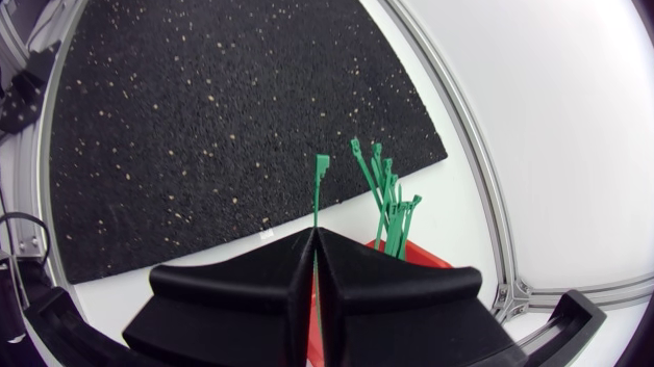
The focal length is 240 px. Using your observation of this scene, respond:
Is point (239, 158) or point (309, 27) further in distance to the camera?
point (309, 27)

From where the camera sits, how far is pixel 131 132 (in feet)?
0.658

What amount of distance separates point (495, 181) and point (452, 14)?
35.3 centimetres

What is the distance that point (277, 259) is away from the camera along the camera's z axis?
0.062 metres

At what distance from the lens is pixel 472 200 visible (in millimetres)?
393

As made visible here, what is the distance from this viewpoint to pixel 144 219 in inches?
7.57

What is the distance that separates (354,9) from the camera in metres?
0.375

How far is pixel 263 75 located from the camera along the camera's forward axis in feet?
0.904

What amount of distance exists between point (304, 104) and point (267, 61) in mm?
82

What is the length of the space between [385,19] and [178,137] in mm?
482

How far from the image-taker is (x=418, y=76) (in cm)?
40.8

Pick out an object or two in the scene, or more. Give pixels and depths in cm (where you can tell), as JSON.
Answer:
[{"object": "single green cable tie", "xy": [322, 163]}, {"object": "black mat", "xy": [203, 119], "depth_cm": 23.7}, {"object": "red box", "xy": [412, 254], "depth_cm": 21.6}]

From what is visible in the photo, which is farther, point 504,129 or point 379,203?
point 504,129

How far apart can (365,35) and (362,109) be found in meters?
0.167

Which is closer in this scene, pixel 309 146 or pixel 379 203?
pixel 379 203

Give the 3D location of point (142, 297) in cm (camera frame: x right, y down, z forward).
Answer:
(-20.2, 13.2, 18.0)

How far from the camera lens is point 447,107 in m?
0.417

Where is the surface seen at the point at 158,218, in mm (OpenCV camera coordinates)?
(-174, 40, 199)
